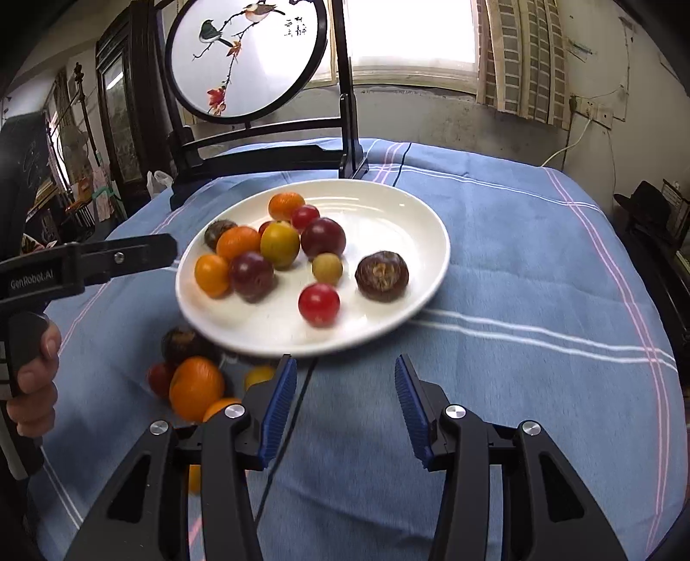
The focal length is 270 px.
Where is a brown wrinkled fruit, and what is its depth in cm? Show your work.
Position in the image: (382, 276)
Edges: (358, 286), (407, 268)
Size in pixels = √((407 - 358)² + (286 - 268)²) = 52 px
Real size ≈ 4.0 cm
Distance = focal length · real size / size in pixels = 270 · 4.0 / 52 = 20.8 cm
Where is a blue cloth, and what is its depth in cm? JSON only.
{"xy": [538, 281], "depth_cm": 21.0}
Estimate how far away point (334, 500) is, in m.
0.11
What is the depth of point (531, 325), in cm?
17.7
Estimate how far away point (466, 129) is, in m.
0.78
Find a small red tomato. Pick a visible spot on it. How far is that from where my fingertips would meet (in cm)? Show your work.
Where the fingertips would meet: at (348, 367), depth ≈ 12.9 cm
Small red tomato: at (319, 304), depth ≈ 17.9 cm
Ahead = object depth - fingertip depth = 17.9 - 12.9 = 5.0 cm
Right of the fingertips ≈ -1.9 cm
Down from the fingertips ≈ -2.9 cm
Total distance = √(ahead² + right² + down²) = √(5.0² + (-1.9)² + (-2.9)²) = 6.1 cm
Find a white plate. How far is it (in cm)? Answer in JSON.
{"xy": [405, 215], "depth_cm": 26.9}
